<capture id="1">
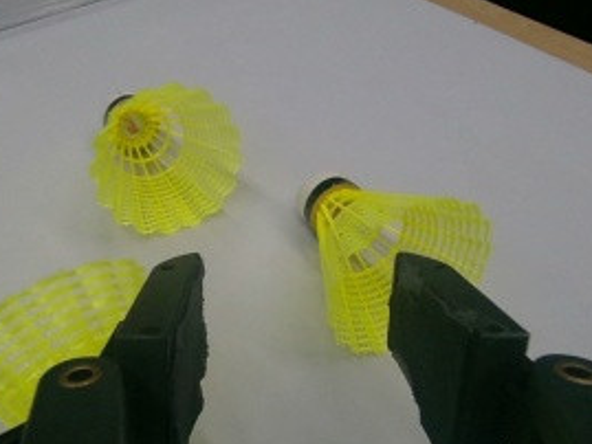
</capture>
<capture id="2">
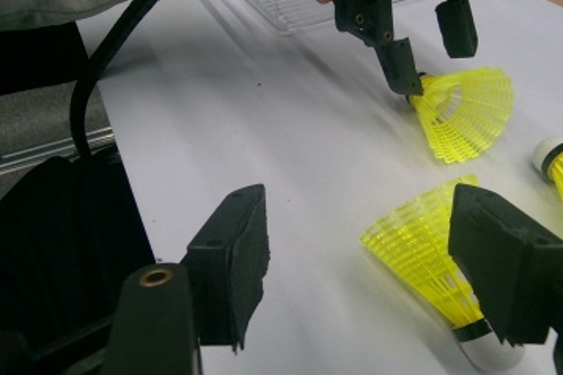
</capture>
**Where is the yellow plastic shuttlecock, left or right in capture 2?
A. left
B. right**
B

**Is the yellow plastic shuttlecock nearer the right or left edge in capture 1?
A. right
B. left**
B

